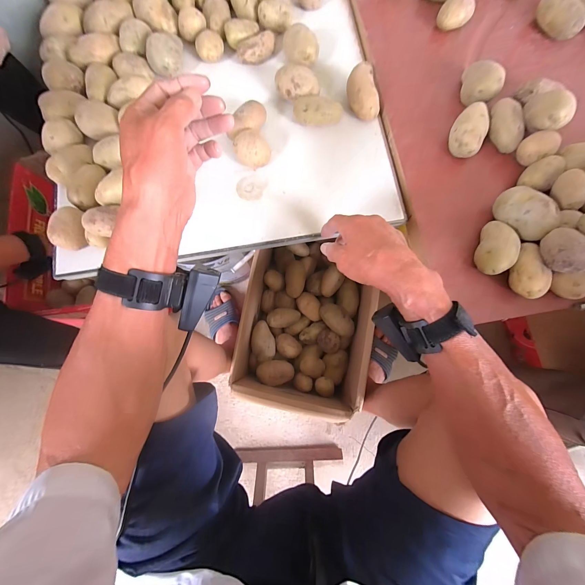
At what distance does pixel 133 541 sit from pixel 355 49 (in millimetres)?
840

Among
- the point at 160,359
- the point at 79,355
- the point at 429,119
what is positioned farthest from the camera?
the point at 429,119

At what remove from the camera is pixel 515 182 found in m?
0.44

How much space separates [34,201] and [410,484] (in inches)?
39.41

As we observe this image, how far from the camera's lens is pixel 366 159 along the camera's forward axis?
18.83 inches

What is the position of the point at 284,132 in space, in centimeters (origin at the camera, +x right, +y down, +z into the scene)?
(-1.5, -28.7, 48.5)

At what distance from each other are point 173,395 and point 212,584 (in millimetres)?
221

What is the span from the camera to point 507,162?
1.471ft

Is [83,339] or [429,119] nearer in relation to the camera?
[83,339]

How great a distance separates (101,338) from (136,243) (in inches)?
3.63

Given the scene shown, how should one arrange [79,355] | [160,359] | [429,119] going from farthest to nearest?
1. [429,119]
2. [160,359]
3. [79,355]

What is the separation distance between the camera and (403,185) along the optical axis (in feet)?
1.50

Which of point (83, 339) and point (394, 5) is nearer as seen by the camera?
point (83, 339)

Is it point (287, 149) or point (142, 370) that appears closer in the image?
point (142, 370)

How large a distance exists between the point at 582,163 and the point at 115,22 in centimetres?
82.5

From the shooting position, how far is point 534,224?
1.274 feet

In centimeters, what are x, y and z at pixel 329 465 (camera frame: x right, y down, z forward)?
(9.7, 45.5, 71.0)

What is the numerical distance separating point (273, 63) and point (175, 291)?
0.51 metres

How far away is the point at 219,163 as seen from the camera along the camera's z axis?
0.48 meters

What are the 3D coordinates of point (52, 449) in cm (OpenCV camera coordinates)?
(-20.9, 13.7, 23.6)

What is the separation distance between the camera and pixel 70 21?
0.50 m

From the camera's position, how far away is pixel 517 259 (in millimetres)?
392

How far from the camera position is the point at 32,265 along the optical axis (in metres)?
0.56
